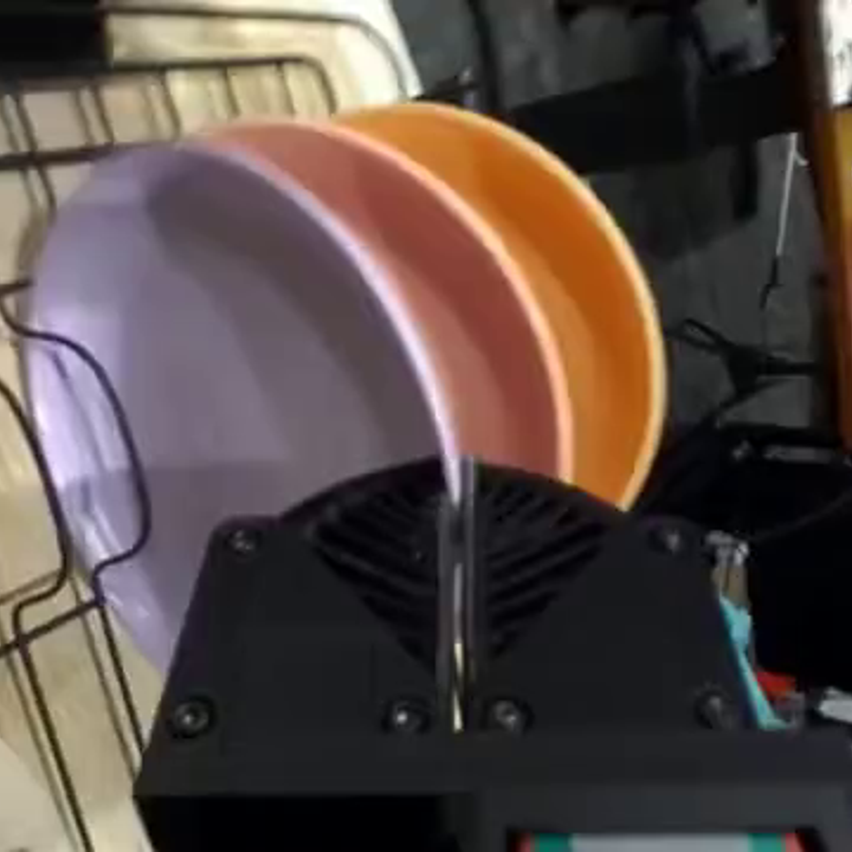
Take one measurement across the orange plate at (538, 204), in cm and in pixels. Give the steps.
Physical span: about 12.8 cm
Edges: (432, 105), (656, 445)
Apparent span = sqrt((656 - 432)^2 + (445 - 105)^2) = 407 px
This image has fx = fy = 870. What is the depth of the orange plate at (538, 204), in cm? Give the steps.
Depth = focal length * physical span / apparent span = 870 * 12.8 / 407 = 27.4 cm
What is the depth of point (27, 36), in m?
0.258
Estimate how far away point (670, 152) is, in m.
1.440
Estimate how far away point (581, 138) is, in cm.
160.0
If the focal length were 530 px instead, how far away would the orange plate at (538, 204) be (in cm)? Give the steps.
Depth = focal length * physical span / apparent span = 530 * 12.8 / 407 = 16.7 cm
